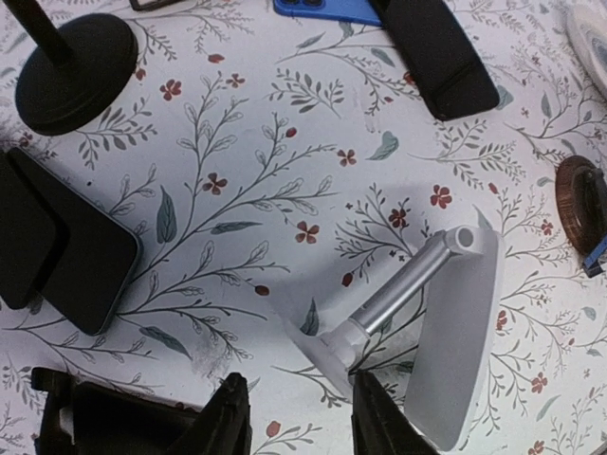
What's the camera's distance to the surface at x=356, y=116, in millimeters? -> 207 mm
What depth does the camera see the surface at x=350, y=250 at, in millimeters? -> 188 mm
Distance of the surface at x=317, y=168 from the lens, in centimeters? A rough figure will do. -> 20 cm
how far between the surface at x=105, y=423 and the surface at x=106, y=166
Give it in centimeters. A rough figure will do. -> 16 cm
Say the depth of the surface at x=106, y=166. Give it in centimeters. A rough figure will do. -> 19 cm
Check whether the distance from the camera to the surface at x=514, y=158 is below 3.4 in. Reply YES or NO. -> NO
